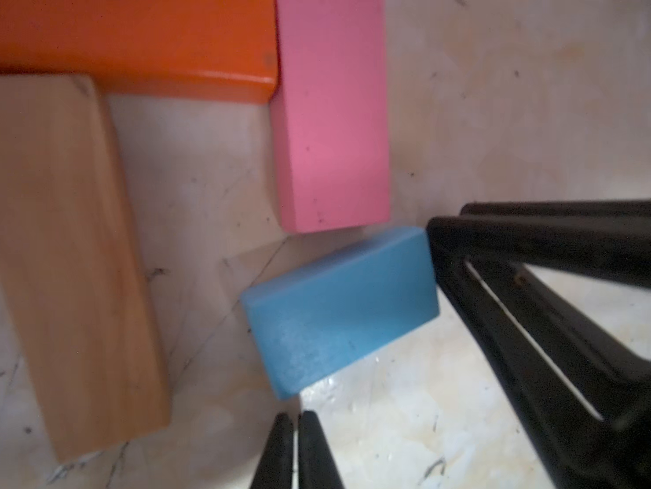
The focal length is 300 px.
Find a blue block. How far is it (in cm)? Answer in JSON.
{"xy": [331, 311], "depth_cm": 8.1}
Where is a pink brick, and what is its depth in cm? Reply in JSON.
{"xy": [328, 103], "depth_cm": 7.3}
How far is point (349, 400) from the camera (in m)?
0.106
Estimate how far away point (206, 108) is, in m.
0.077
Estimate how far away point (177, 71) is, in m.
0.062
